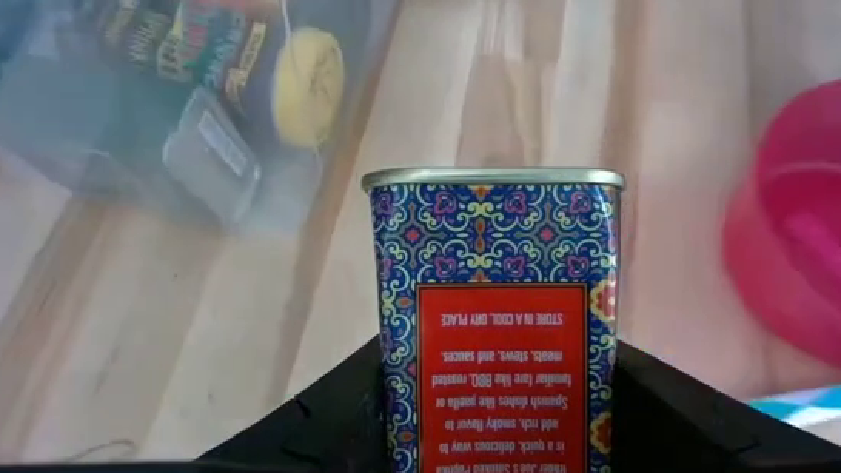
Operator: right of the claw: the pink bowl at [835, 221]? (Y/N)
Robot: Y
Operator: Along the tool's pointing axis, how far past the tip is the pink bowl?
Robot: 4.7 in
